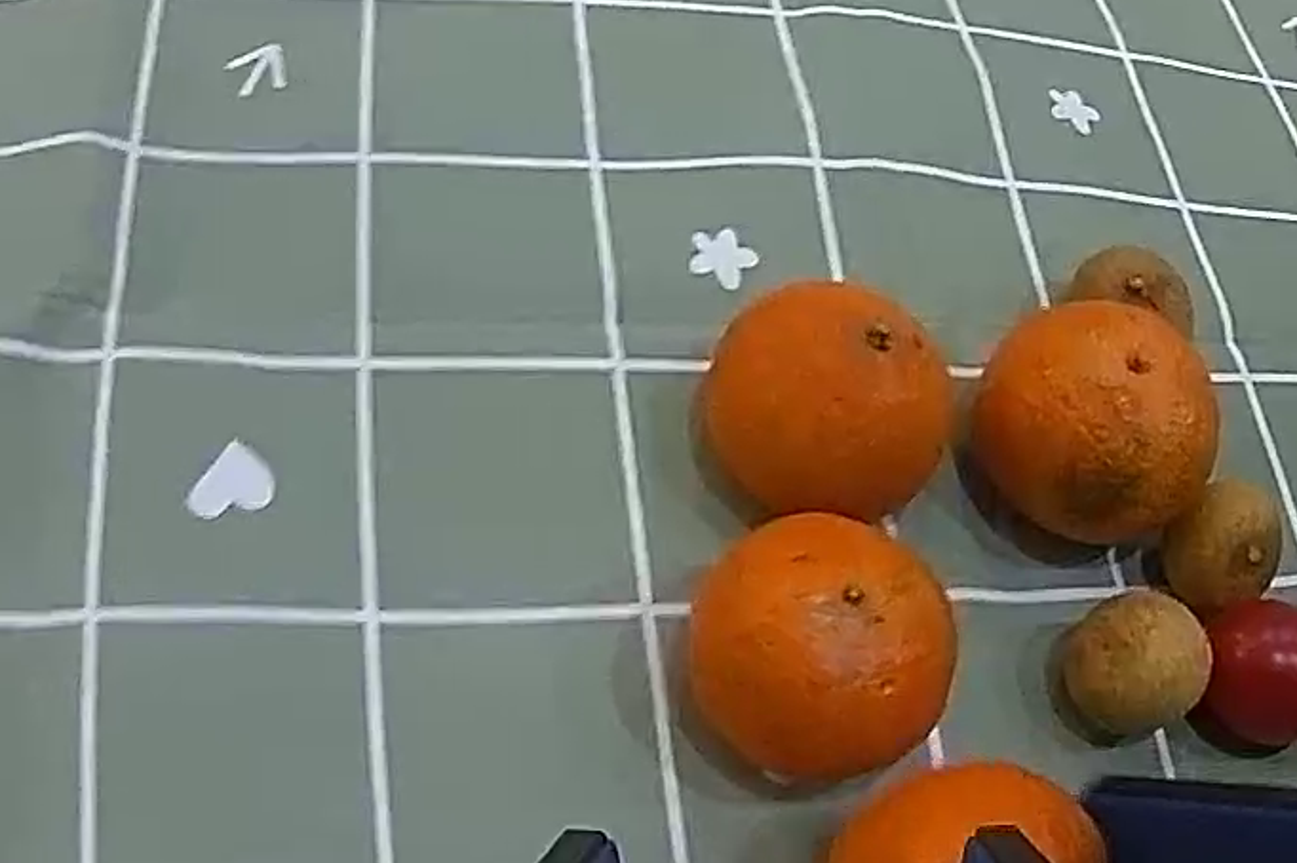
which one is shorter in length in real life, the orange near (818, 632) or the small brown fruit near (1136, 666)?
(A) the orange (B) the small brown fruit
(B)
Toward which side of the frame must the orange near (818, 632) be moved to get to the small brown fruit near (1136, 666)? Select left or right.
(A) left (B) right
(B)
To end up at the brown kiwi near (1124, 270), should the orange near (818, 632) be nudged left or right?
(A) left (B) right
(B)
